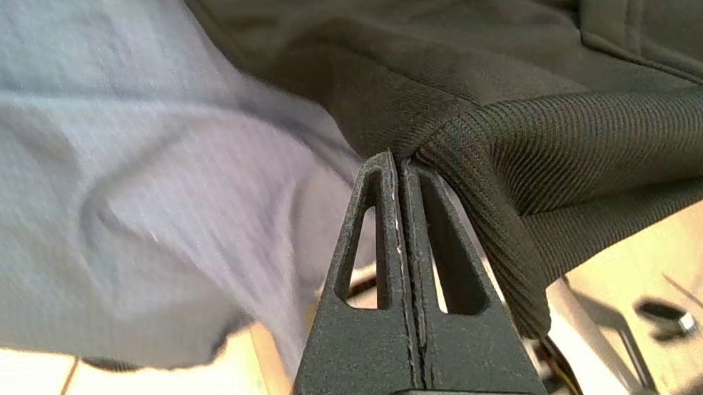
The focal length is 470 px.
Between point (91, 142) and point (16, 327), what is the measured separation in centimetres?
14.2

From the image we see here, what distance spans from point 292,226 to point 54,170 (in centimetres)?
13.8

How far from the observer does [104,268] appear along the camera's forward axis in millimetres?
282

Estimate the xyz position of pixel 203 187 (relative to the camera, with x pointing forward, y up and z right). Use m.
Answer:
(0.275, 0.006, -0.087)

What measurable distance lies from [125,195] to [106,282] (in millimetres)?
60

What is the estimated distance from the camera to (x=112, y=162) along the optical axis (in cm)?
25.7

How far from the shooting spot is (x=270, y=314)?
30.5cm

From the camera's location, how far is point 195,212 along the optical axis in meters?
0.274

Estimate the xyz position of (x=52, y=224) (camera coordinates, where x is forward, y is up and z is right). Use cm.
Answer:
(26.3, -1.5, -17.0)

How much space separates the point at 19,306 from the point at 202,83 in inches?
7.05

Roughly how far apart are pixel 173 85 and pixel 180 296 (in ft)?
0.458

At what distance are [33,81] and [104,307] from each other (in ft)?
0.471

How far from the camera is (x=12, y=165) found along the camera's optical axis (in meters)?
0.270

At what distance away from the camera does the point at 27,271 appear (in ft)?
0.912

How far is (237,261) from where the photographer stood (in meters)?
0.285

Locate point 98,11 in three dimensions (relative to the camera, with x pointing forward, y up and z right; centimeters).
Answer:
(28.1, 11.5, -15.6)

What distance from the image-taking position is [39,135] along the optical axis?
24.8 centimetres

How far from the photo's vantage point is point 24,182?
0.267 metres
